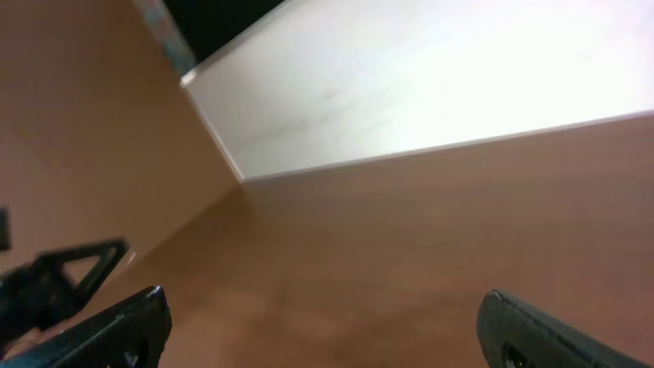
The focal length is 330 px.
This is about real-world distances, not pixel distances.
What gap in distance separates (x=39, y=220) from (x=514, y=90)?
1049mm

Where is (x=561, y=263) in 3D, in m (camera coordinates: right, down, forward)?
(0.223, 0.076, 0.308)

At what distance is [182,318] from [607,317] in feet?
1.77

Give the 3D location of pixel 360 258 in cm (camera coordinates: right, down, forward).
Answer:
(5.0, 10.5, 46.1)

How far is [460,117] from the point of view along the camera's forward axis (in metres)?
0.61

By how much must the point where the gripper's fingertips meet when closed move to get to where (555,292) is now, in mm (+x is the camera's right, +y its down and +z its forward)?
(201, 61, 191)

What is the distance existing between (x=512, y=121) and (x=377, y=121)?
0.26m

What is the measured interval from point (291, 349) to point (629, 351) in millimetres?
293

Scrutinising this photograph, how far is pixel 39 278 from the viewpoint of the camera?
0.995ft

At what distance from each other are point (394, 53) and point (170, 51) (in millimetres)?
793

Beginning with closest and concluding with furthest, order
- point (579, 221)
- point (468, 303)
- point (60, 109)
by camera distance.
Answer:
point (468, 303) < point (579, 221) < point (60, 109)

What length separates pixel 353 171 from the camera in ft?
2.51

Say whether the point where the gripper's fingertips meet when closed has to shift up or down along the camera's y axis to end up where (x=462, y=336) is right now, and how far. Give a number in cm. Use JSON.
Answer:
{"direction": "down", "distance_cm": 10.1}

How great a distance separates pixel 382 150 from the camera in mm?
763

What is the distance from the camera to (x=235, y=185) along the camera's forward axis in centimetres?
117.1

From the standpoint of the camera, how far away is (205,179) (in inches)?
43.44

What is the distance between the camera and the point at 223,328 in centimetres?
46.1

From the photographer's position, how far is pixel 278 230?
2.184ft

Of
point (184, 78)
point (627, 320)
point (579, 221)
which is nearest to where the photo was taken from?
point (627, 320)

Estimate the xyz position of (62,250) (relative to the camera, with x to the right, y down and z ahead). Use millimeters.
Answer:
(-252, 66, 316)

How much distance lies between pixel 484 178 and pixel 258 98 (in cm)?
63.4

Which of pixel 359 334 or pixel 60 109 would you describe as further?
pixel 60 109

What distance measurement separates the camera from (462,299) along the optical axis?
12.76 inches

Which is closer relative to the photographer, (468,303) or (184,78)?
(468,303)

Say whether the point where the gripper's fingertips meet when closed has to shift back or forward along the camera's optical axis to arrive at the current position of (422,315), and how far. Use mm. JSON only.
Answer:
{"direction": "forward", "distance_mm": 234}

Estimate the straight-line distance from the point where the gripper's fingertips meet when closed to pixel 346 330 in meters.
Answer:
0.29
